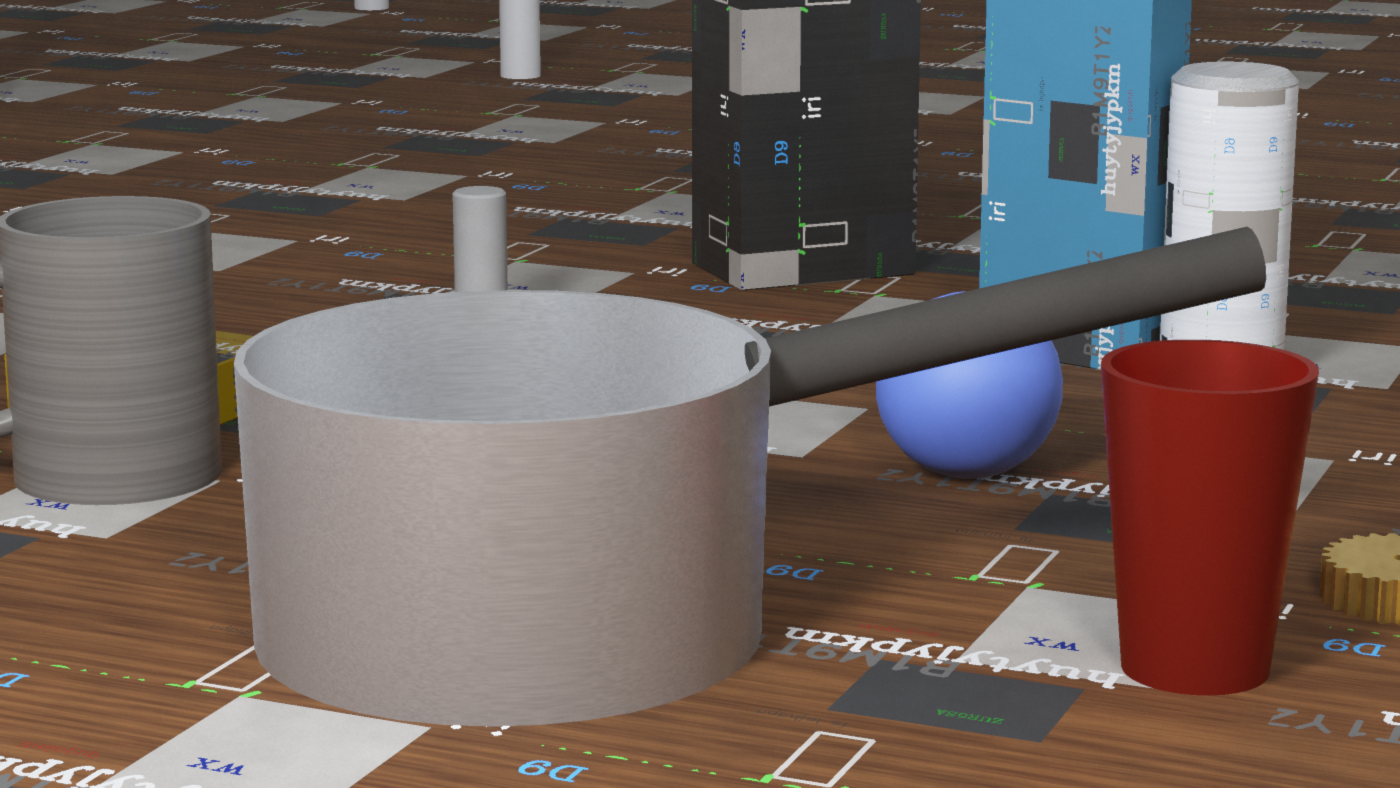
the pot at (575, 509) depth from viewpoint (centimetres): 86.4
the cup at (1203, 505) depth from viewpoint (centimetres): 88.2
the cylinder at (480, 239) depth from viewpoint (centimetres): 132.6
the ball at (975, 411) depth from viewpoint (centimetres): 108.7
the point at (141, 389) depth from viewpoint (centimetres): 108.6
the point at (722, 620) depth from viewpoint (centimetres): 91.0
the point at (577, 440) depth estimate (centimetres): 85.8
